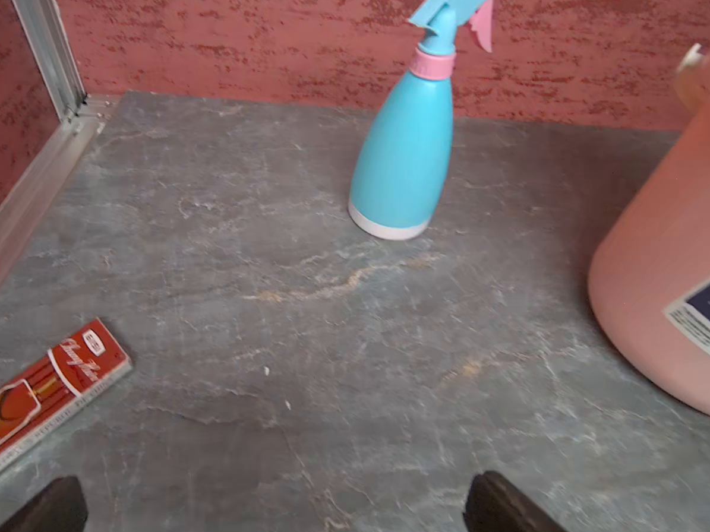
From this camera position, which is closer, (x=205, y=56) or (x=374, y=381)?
(x=374, y=381)

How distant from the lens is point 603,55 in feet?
1.824

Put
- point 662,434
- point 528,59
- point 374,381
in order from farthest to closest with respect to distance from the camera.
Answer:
point 528,59, point 662,434, point 374,381

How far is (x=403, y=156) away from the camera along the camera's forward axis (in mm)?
344

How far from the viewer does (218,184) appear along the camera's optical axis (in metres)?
0.411

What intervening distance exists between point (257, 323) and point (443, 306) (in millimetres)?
159

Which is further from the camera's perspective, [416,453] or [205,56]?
[205,56]

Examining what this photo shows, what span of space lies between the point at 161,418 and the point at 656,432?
1.135ft

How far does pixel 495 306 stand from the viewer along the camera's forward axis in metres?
0.375

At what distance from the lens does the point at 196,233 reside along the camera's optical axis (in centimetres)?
36.5

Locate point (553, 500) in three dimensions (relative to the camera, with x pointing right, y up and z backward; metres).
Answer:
(0.121, -0.139, -0.283)

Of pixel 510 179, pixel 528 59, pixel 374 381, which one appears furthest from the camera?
pixel 528 59

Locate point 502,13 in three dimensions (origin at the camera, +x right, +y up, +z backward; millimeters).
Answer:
(163, 273, -507)

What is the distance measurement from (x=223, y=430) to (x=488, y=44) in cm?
34.7

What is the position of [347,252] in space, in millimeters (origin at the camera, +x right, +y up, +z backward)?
(-10, 12, -383)

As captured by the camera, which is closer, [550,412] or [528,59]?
[550,412]

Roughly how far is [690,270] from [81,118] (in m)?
0.620

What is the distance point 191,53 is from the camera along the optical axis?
498 millimetres

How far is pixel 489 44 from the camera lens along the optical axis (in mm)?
354

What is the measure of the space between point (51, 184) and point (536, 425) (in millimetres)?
500

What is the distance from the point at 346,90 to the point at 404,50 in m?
0.083

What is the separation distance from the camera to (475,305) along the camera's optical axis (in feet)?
1.217

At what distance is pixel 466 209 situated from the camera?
0.450 metres
